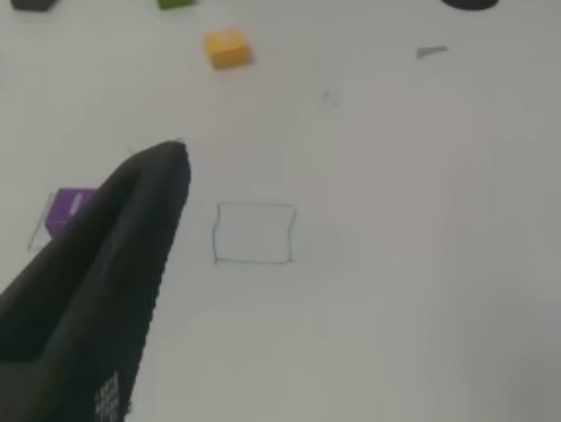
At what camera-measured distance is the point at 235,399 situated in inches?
13.02

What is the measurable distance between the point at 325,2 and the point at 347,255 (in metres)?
0.292

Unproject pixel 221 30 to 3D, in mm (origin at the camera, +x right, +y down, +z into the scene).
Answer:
(-46, -147, 530)

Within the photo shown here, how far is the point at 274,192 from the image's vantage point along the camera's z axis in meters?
0.425

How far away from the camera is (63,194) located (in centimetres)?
42.1

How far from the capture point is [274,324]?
35.8 cm

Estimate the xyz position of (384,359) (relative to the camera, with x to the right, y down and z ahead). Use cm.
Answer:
(5.6, 7.9, 33.6)

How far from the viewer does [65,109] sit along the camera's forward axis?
499 mm

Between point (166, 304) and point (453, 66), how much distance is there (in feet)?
0.974

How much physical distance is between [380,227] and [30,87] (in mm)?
299

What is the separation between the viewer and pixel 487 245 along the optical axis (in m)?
0.381

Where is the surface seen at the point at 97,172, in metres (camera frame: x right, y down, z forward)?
(-0.120, -0.026, 0.450)

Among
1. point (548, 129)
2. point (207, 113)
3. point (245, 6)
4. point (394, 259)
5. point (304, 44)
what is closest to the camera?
point (394, 259)

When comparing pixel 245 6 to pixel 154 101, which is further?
pixel 245 6

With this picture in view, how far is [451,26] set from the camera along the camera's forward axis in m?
0.546

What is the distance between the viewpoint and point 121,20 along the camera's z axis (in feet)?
1.893

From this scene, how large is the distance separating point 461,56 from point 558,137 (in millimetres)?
118

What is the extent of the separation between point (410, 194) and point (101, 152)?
0.708 feet

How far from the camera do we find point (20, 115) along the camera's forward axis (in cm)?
49.7

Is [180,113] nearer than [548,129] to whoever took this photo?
No

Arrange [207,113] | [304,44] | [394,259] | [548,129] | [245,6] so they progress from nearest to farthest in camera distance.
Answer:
[394,259] → [548,129] → [207,113] → [304,44] → [245,6]

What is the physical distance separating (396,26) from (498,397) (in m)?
0.348

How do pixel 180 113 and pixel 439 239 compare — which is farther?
pixel 180 113
